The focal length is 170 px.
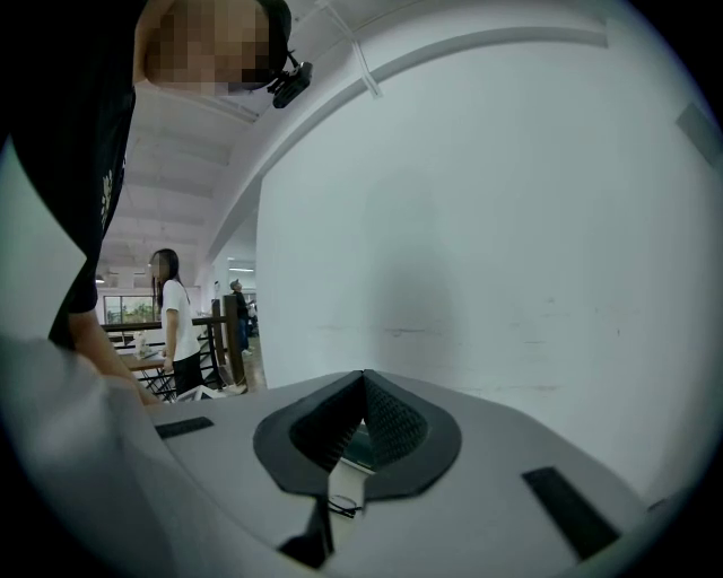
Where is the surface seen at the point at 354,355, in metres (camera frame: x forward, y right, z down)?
(0.560, -0.034, 0.236)

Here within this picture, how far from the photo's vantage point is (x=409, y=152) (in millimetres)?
445

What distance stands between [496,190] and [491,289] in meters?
0.24

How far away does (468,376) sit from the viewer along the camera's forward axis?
353mm

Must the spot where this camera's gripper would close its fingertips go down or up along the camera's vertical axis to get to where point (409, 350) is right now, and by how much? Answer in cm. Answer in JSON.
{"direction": "down", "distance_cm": 12.5}

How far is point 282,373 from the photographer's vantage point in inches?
33.93

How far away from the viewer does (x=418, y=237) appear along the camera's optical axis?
43.7 centimetres

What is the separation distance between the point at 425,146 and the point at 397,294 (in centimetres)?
46.1

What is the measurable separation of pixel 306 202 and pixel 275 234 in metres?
0.32

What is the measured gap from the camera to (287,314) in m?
0.81

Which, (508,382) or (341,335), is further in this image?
(341,335)

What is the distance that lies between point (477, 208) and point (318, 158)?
75.2 centimetres

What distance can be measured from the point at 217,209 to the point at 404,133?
10.503 feet

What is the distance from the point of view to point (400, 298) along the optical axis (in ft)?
1.53

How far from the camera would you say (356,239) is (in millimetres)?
558

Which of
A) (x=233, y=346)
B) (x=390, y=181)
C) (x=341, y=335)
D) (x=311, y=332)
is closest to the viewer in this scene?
(x=390, y=181)

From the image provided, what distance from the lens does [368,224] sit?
531 millimetres

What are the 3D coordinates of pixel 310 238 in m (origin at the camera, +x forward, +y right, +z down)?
(0.706, -0.234, -0.207)

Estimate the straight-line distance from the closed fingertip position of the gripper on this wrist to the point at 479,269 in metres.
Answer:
0.38

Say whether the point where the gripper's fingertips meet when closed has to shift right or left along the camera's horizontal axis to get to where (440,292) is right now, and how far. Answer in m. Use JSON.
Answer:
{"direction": "right", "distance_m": 0.196}

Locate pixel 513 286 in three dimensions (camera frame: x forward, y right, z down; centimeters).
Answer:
(30.6, 32.9, -0.1)

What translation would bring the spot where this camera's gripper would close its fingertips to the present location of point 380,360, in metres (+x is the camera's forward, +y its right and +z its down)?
(0.393, 0.056, 0.176)

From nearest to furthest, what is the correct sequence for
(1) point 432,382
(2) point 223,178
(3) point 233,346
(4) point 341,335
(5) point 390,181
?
(1) point 432,382 < (5) point 390,181 < (4) point 341,335 < (3) point 233,346 < (2) point 223,178

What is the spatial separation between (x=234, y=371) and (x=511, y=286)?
2604 mm

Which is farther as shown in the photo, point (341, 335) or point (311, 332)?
point (311, 332)

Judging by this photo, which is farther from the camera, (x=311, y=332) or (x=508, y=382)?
(x=311, y=332)

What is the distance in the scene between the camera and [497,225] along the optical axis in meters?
0.32
